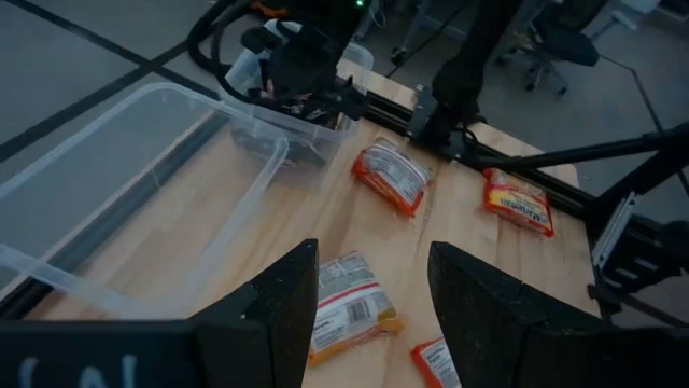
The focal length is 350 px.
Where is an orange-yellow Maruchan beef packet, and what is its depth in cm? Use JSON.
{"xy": [357, 317], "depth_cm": 41.7}
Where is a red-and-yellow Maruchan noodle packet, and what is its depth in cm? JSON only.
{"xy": [385, 168], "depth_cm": 59.1}
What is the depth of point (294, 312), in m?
0.074
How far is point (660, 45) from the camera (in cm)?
514.5
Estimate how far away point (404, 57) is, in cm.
282.1
